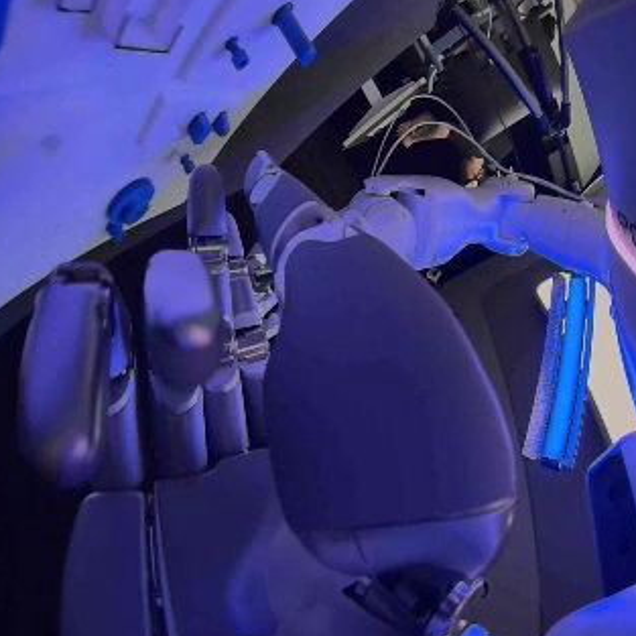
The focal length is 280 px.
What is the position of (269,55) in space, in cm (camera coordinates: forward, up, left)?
(22.0, 21.1, 4.5)

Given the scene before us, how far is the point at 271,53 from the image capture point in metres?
0.219

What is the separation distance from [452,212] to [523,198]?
185mm

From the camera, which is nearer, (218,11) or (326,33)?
(218,11)

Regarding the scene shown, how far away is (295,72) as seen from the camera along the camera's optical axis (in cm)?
30.8

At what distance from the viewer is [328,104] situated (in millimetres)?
568

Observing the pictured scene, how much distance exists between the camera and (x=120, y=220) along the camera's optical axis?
9.96 inches

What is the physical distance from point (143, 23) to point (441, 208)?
1.223ft

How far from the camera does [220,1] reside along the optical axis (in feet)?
0.407

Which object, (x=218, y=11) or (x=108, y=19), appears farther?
(x=218, y=11)

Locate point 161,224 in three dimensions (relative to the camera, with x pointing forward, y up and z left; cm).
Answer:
(43.3, 13.3, 28.5)

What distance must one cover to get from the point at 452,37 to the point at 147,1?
142.2 cm

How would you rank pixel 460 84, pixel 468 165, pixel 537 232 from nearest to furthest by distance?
pixel 537 232 < pixel 460 84 < pixel 468 165

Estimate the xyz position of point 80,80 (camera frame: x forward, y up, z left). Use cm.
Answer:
(9.2, 10.5, 13.3)

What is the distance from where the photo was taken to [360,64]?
0.441 m

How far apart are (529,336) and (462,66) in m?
1.655

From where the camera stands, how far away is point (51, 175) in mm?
121

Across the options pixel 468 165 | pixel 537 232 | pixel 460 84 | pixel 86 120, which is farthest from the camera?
pixel 468 165

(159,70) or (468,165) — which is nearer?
(159,70)

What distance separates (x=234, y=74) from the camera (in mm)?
209

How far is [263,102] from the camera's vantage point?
328 mm

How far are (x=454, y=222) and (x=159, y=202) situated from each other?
0.436 metres

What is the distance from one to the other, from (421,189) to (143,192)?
1.169 feet
